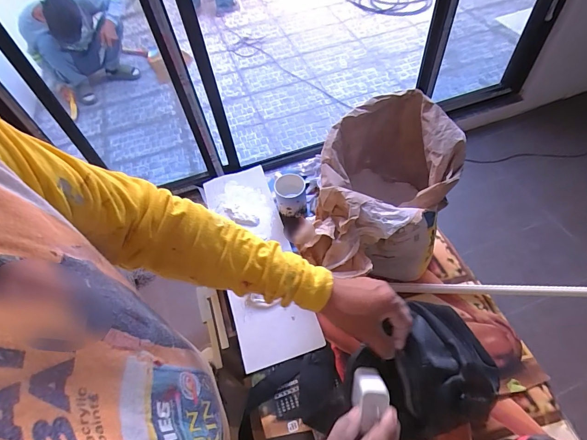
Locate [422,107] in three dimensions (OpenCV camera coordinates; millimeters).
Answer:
(257, -223, 688)

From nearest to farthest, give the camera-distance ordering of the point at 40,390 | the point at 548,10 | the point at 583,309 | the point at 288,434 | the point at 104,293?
the point at 40,390 < the point at 104,293 < the point at 288,434 < the point at 583,309 < the point at 548,10

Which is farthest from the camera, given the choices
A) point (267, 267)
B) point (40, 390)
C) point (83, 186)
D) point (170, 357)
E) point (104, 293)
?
point (267, 267)

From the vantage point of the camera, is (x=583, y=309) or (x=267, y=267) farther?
(x=583, y=309)

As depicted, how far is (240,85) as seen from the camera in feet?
8.304

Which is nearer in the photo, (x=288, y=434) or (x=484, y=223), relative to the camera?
(x=288, y=434)

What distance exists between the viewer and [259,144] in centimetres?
212.4

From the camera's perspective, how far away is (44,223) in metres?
0.234

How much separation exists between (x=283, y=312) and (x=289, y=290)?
412 mm

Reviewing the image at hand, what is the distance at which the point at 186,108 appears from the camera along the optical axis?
152.3cm

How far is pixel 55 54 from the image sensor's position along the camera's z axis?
7.290 ft

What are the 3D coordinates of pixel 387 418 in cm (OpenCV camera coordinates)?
(10.0, 21.1, 36.0)

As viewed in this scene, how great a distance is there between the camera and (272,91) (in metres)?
2.421

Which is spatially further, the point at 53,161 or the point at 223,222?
the point at 223,222

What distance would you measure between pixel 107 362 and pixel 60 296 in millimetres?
61

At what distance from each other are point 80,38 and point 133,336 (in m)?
2.522

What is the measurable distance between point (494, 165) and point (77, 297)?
2.189 m

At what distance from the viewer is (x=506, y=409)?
654mm

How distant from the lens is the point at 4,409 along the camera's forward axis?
172 millimetres

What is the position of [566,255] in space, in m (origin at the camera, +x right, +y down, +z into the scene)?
(1.365, 0.180, 1.709)

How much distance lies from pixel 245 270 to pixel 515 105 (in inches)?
98.81

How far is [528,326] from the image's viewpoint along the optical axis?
141.4 cm

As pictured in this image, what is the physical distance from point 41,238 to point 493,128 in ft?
8.460
